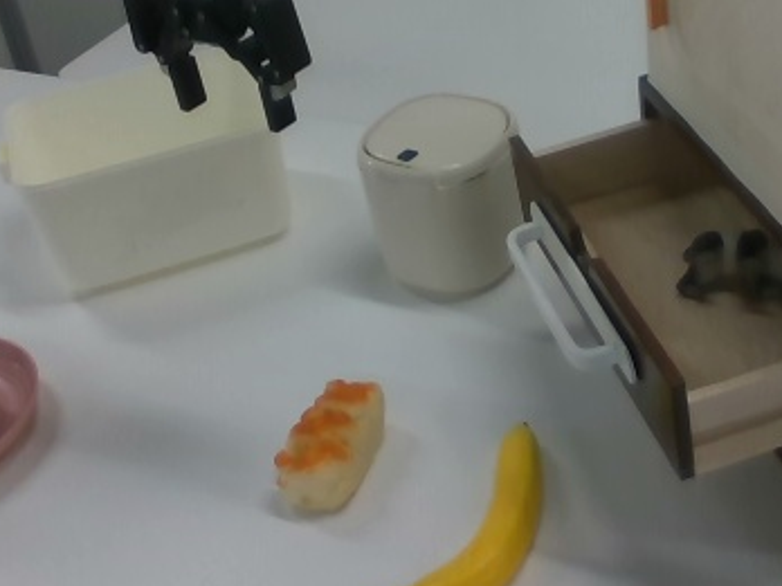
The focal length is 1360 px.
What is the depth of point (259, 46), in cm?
91.7
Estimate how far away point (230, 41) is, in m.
0.906
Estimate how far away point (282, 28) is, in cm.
89.1
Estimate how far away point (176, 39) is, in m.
0.947
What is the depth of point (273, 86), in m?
0.920
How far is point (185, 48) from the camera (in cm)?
98.1
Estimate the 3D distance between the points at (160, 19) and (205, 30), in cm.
8.4
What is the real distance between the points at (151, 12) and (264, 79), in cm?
11.6
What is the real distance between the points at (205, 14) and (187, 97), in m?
0.102
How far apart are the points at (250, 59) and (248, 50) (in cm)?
0.6
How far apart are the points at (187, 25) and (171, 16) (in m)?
0.013
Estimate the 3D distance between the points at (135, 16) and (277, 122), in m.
0.132
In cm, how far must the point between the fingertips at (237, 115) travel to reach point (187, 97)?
4.4
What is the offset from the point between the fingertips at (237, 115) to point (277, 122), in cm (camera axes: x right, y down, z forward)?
3.4, 0.7, -3.7
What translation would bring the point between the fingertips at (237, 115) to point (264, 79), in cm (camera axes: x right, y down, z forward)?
2.8, -2.0, -6.0
